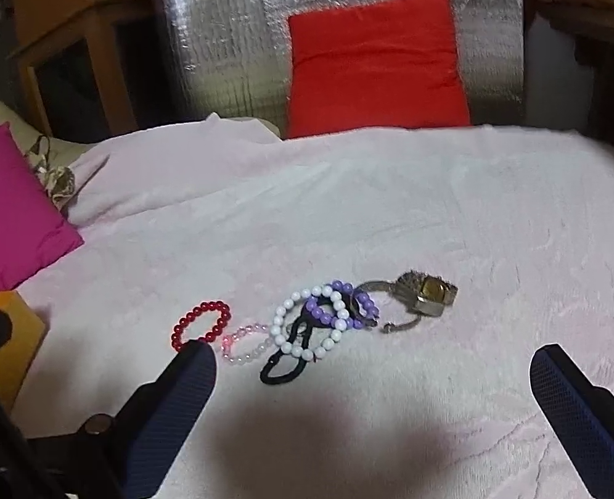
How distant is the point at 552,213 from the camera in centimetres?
38.0

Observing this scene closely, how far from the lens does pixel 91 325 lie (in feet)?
1.301

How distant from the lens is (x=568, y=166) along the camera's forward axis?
0.461 metres

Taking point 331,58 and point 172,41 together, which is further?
point 172,41

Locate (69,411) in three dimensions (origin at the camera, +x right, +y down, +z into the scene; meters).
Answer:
(-0.241, 0.158, 0.297)

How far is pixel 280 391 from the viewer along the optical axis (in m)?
0.280

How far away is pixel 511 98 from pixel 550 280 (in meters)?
0.781

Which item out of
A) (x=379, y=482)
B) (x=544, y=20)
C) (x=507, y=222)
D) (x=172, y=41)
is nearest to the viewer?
(x=379, y=482)

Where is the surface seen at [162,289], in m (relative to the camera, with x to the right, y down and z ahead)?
(-0.171, 0.047, 0.422)

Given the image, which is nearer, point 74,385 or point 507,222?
point 74,385

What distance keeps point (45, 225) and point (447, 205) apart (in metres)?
0.669

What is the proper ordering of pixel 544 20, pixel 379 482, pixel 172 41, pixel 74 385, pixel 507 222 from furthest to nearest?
pixel 172 41
pixel 544 20
pixel 507 222
pixel 74 385
pixel 379 482

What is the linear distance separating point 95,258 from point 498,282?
55.5cm

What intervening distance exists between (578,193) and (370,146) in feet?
1.149

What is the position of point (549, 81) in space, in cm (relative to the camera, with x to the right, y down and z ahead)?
(64.5, -46.1, 80.2)

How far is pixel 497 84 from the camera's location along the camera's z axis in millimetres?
848

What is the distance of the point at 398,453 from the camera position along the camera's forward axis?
218 mm

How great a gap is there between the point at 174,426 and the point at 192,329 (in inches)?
11.30

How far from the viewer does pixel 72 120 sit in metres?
0.957

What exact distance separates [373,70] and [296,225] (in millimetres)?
495

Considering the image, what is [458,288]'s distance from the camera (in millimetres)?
315

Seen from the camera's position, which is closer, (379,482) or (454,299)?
(379,482)

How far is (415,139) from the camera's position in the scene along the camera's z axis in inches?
24.37
